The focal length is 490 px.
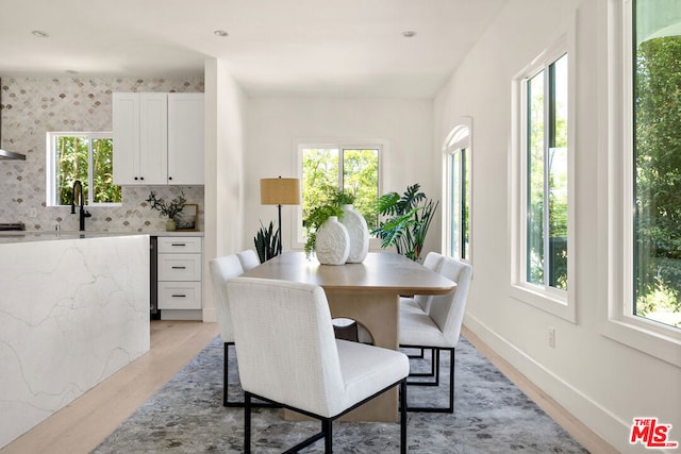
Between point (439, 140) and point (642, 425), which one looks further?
point (439, 140)

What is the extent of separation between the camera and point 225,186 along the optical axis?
5062mm

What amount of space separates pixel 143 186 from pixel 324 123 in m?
2.30

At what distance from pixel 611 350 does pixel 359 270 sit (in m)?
1.18

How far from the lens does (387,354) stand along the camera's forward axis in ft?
5.96

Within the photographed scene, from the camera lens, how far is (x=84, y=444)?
2107mm

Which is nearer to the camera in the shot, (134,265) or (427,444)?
(427,444)

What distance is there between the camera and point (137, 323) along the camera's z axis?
11.4ft

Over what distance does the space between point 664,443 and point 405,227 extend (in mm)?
3922

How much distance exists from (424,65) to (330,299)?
3418 millimetres

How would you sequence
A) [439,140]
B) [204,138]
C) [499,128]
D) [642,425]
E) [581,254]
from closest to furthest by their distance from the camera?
[642,425]
[581,254]
[499,128]
[204,138]
[439,140]

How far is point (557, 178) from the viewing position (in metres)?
2.88

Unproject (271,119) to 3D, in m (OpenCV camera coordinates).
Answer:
(-0.87, -1.36, 6.17)

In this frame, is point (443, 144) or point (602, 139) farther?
point (443, 144)

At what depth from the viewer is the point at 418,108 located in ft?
20.3

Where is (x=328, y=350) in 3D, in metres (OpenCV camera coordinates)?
(-0.04, 0.38, 1.48)

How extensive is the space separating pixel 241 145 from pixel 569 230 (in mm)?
4168

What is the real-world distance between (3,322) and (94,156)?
12.8 ft

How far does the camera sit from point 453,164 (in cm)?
559

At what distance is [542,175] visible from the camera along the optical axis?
10.1 ft

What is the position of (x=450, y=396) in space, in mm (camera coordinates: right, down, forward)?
(552, 849, 2438)

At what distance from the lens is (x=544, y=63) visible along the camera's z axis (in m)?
2.98

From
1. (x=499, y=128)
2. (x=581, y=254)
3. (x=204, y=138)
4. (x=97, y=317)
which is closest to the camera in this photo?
(x=581, y=254)
